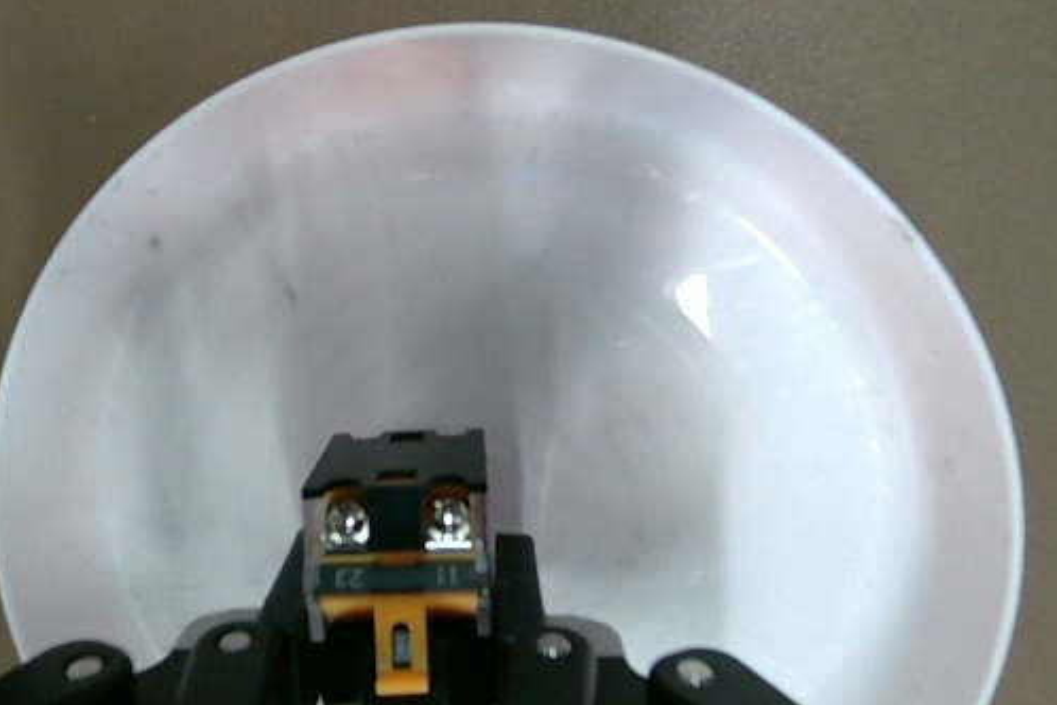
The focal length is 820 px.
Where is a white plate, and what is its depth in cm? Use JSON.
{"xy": [546, 238], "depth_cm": 14.9}
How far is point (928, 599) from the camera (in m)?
0.148
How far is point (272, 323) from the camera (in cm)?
15.7
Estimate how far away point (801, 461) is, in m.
0.151
